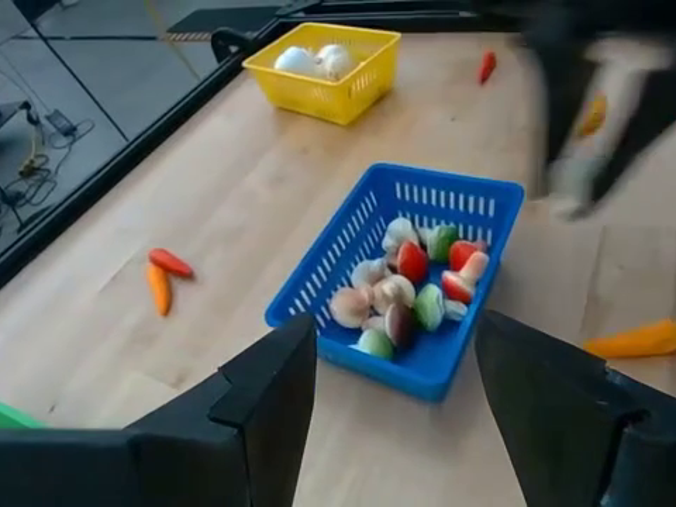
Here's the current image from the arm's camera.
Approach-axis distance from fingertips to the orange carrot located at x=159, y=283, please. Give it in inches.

9.8 in

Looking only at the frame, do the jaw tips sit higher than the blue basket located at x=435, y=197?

no

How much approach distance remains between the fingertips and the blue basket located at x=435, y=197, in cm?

23.0 cm

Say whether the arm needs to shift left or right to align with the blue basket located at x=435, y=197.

right

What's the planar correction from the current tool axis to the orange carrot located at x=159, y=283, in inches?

6.6 in to the left, 3.7 in down

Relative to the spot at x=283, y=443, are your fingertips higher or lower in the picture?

higher

